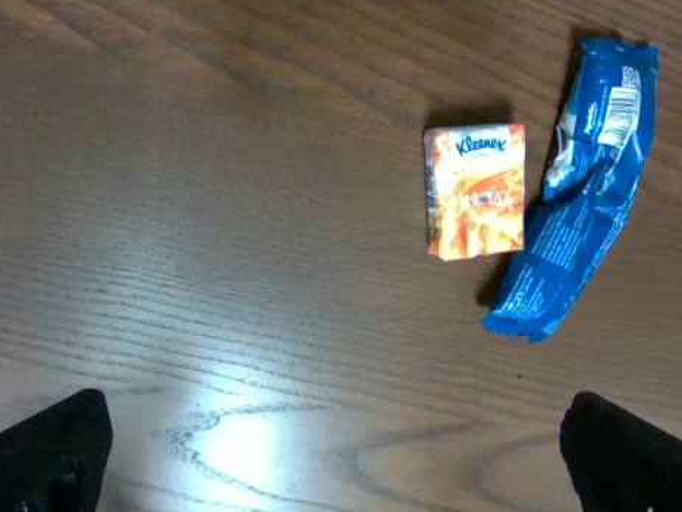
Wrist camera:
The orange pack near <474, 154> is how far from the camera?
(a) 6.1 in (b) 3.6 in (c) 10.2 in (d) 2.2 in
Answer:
c
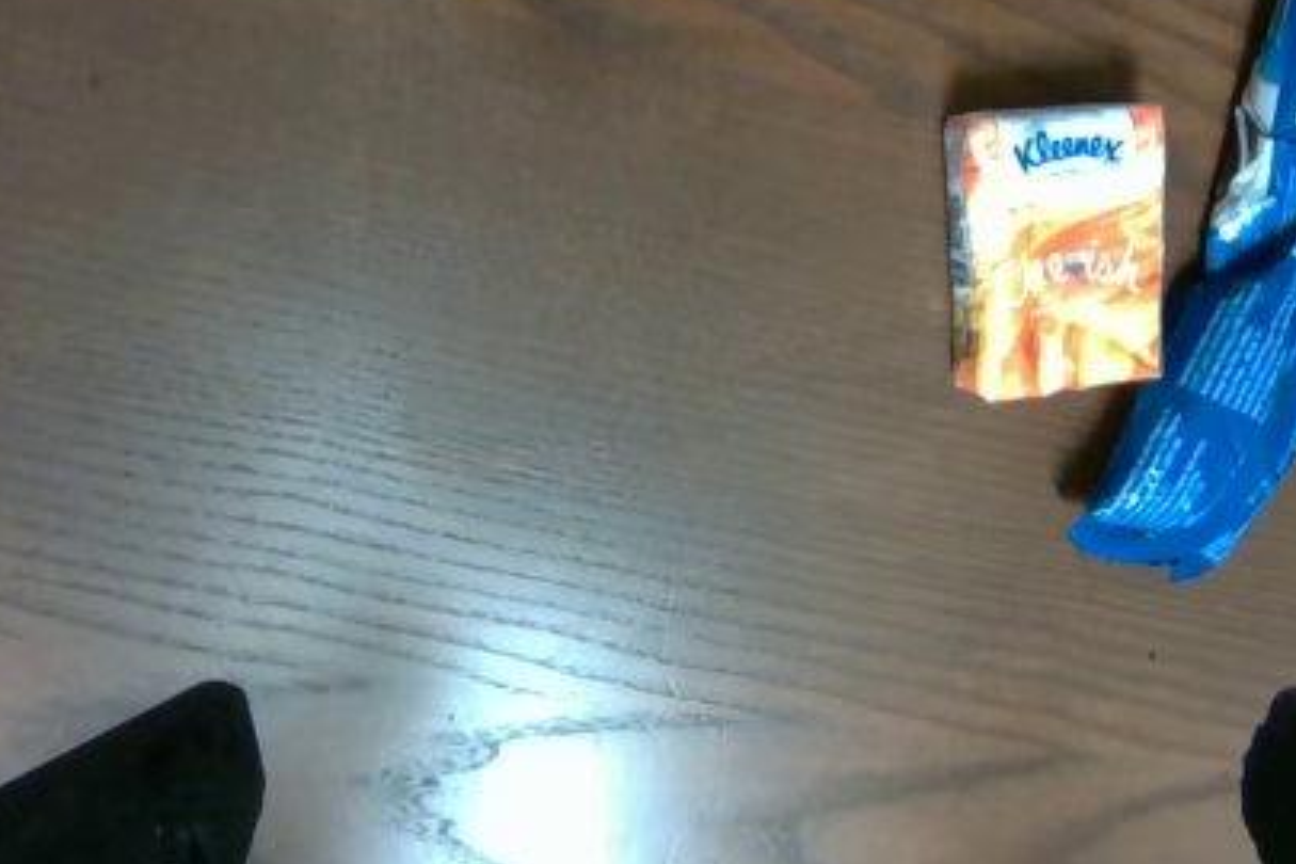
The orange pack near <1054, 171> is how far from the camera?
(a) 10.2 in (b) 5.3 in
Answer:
a
